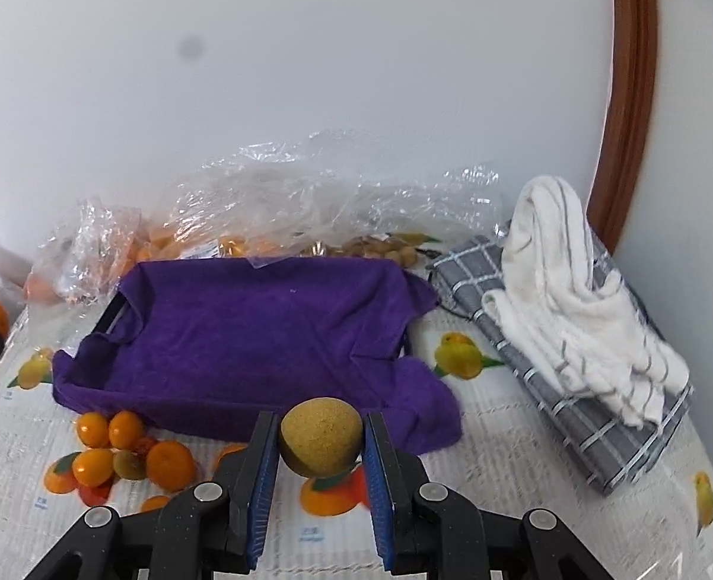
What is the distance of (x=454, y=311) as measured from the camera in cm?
40.6

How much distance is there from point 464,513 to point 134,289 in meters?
0.428

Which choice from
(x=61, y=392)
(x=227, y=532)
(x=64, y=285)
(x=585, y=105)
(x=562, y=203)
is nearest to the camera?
(x=227, y=532)

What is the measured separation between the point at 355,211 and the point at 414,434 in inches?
9.79

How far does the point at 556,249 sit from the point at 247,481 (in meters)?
0.348

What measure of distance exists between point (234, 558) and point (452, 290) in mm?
367

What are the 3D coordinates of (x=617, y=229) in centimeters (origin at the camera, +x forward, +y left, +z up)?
(52.0, -46.1, 11.9)

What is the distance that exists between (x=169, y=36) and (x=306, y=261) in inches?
14.03

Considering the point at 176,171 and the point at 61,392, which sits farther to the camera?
the point at 176,171

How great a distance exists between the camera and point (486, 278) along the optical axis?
39.9cm

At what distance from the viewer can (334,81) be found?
0.416 meters

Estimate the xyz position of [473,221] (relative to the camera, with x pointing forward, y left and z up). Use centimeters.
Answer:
(36.9, -12.3, 7.3)

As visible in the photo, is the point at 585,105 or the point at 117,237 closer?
the point at 117,237

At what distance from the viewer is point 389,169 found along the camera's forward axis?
49.3cm

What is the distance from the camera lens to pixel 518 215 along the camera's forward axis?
42.1 centimetres

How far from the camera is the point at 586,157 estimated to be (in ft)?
1.639

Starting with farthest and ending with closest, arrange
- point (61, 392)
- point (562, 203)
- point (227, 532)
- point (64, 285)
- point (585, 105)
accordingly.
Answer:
point (585, 105) > point (64, 285) > point (562, 203) > point (61, 392) > point (227, 532)

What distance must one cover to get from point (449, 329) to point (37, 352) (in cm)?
50.3

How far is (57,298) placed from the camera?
15.32 inches

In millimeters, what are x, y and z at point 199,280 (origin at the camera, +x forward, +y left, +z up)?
(415, 189, 14)

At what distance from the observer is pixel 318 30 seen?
373 mm

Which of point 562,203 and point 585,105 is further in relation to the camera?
point 585,105

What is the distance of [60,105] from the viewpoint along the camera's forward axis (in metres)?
0.353
